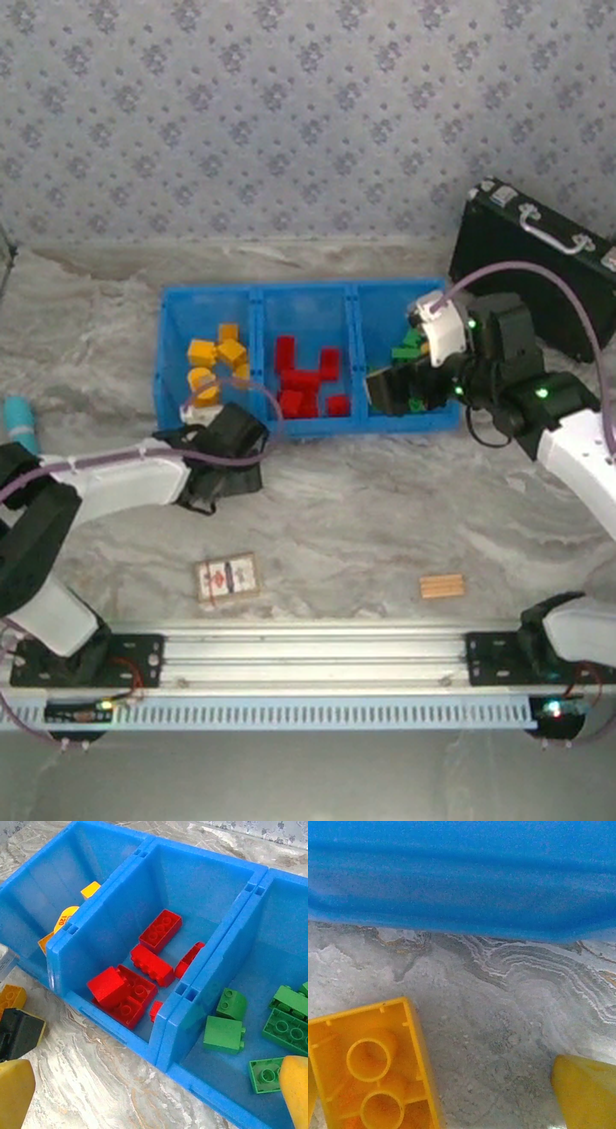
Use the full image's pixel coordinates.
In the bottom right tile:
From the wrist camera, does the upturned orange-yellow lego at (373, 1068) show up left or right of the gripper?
left
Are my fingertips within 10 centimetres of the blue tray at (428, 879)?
yes
